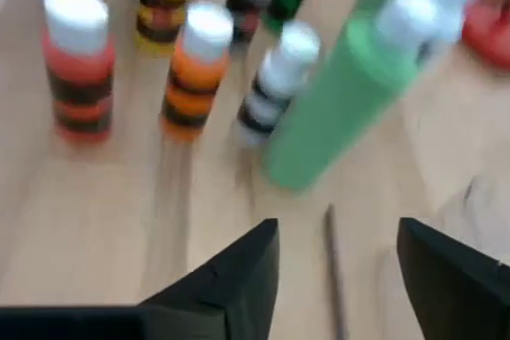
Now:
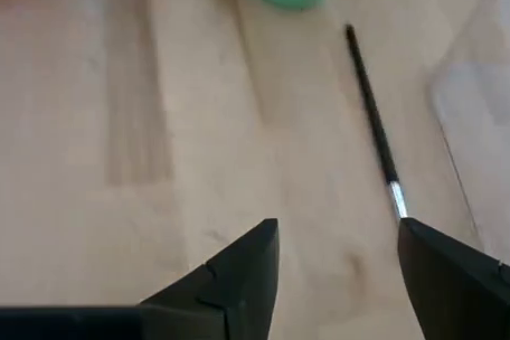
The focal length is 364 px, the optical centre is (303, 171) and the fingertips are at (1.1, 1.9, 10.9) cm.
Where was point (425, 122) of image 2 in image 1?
[373, 296]
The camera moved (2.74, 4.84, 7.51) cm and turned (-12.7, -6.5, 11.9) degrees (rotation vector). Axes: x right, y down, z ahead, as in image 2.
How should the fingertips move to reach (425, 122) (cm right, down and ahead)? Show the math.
In image 1: (373, 296)
Lens distortion: small
Corrected for the turn = (373, 296) rotated by (12.7, 6.5, -11.9) degrees = (429, 193)
Parallax in y = 193 − 122 = 71 px
Pixels from centre = 193 − 171 = 22 px
Depth = (focal length × move down − pixels from centre × move ahead) ÷ parallax = (364 × 4.84 − 22 × 7.51) ÷ 71 = (1761.76 − 165.22) ÷ 71 = 1596.54 ÷ 71 = 22.5 cm
Right of the camera = (x − centre x) × depth ÷ focal length = (425 − 303) × 22.5 ÷ 364 = 7.5 cm
Down from the camera = (y − centre y) × depth ÷ focal length = (122 − 171) × 22.5 ÷ 364 = -3.0 cm
From the fingertips = (right, down, depth) − fingertips = (7.5, -3.0, 22.5) − (1.1, 1.9, 10.9) = (6.4, -4.9, 11.6) cm
If I closed now, would that point be between the fingertips? no
